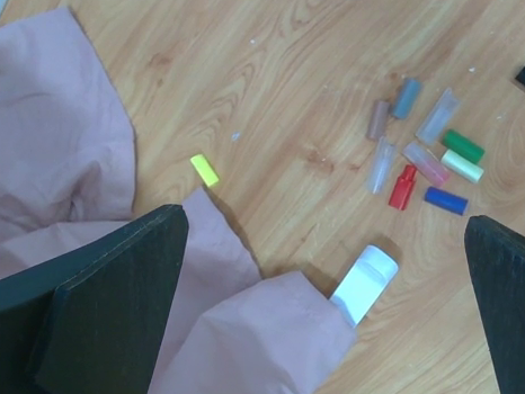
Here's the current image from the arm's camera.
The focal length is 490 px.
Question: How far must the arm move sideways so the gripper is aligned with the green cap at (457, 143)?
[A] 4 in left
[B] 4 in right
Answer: [B]

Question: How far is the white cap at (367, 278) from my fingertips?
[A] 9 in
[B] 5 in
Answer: [A]

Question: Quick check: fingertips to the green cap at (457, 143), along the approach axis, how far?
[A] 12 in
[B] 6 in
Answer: [B]

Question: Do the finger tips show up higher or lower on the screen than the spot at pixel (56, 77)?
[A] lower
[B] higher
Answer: [A]

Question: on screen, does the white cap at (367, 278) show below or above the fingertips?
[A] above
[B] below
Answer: [B]

